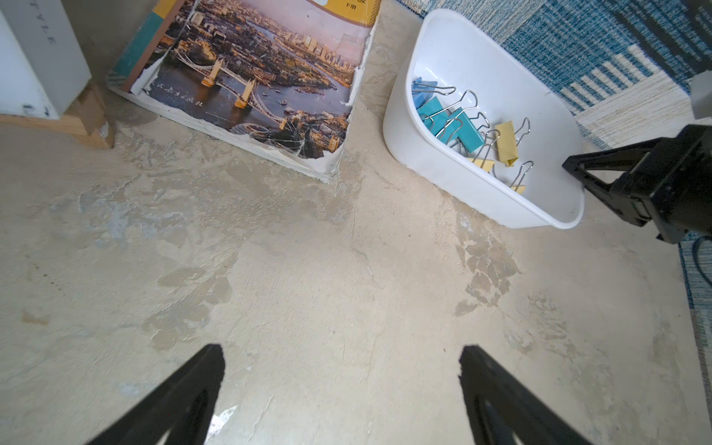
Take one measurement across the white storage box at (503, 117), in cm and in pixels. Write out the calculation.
True size ~ 16.3 cm
Opposite edges: (454, 195), (531, 74)
Size in pixels = sqrt((531 - 454)**2 + (195 - 74)**2) = 143 px
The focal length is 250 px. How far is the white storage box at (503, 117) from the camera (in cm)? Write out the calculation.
Depth = focal length * true size / size in pixels = 250 * 16.3 / 143 = 28.5 cm
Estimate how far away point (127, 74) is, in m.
0.18
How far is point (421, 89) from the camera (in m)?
0.30
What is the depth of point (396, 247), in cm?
24.7
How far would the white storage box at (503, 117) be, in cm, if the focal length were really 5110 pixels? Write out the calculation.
Depth = focal length * true size / size in pixels = 5110 * 16.3 / 143 = 582.5 cm
